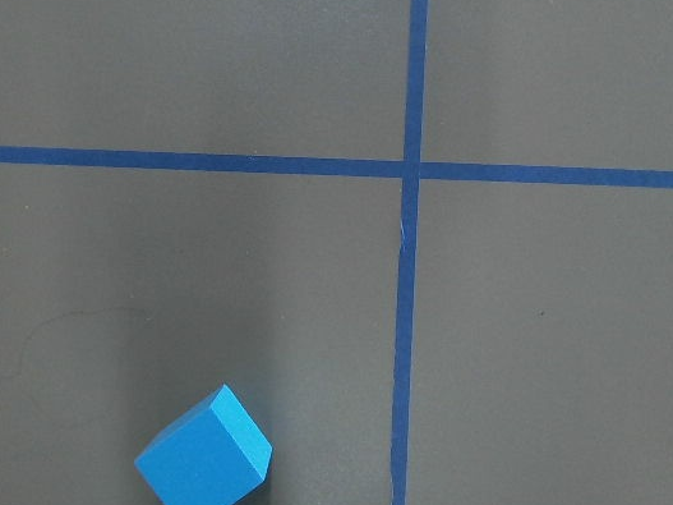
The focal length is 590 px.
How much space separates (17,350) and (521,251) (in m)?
0.314

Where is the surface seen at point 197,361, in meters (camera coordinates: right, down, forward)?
(-0.085, 0.066, 0.358)

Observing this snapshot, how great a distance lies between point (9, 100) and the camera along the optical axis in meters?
0.352

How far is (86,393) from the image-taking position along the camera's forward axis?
0.356 m

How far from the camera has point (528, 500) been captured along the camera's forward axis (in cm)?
36.5

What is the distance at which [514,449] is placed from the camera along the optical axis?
0.364 meters

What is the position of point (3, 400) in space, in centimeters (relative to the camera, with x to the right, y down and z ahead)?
(-20.4, 9.1, 35.5)

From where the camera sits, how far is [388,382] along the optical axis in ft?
1.186

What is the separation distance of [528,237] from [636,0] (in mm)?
158

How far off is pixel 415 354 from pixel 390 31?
197 mm

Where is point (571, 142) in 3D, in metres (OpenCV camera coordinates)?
(0.143, -0.067, 0.361)

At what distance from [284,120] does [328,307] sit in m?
0.117

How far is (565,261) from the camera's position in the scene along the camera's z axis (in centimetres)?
36.3

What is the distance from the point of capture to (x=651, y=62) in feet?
1.187

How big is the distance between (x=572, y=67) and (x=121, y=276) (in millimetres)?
302

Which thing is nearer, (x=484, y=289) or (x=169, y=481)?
(x=169, y=481)

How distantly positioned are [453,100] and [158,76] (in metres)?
0.180

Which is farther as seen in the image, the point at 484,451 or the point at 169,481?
the point at 484,451

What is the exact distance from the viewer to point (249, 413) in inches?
14.15

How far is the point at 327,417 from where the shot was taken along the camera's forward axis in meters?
0.361

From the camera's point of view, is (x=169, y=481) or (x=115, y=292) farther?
(x=115, y=292)
